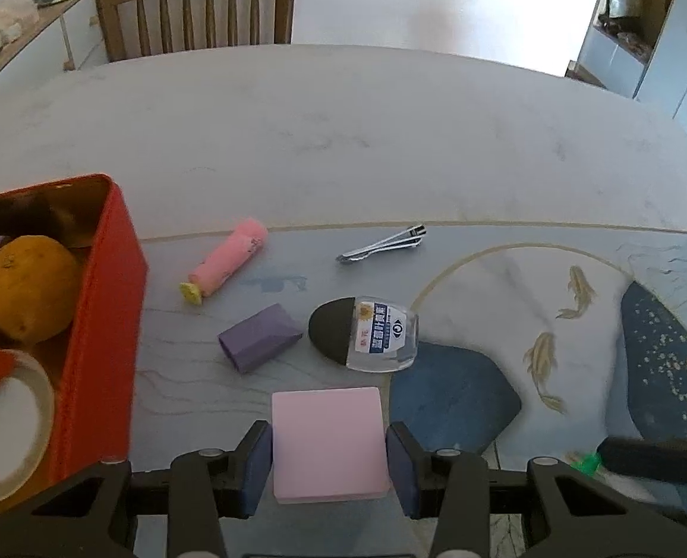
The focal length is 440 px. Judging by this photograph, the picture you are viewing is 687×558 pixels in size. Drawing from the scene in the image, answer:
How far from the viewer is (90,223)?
22.1 cm

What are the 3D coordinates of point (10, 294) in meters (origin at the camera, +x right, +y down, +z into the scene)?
(-0.150, 0.003, 0.160)

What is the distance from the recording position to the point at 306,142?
1.087 ft

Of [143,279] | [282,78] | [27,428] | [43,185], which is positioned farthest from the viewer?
[282,78]

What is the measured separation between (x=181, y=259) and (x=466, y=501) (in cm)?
21.7

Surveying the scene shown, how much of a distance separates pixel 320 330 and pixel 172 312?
0.269 ft

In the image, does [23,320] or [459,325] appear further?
[459,325]

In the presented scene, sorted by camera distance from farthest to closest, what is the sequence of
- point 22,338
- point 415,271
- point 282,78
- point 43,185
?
point 282,78 → point 415,271 → point 43,185 → point 22,338

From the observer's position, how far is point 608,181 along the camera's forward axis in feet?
1.157

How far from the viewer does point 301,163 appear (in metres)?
0.314

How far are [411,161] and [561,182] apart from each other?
133 millimetres

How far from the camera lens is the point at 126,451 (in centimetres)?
17.3

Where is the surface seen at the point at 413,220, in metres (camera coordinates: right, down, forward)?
(0.045, -0.039, 0.286)

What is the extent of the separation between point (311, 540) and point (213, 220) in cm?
19.6

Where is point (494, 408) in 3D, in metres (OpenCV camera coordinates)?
(0.076, 0.063, 0.207)

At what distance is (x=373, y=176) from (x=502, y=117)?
17.9 cm

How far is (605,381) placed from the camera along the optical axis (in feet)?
0.726

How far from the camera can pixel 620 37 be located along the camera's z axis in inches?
84.33

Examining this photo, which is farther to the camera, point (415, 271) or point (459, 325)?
point (415, 271)

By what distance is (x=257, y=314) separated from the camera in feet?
0.711

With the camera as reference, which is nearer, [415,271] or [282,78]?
[415,271]

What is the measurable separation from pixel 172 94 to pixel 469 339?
0.342m

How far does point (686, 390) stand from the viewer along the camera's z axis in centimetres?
22.1
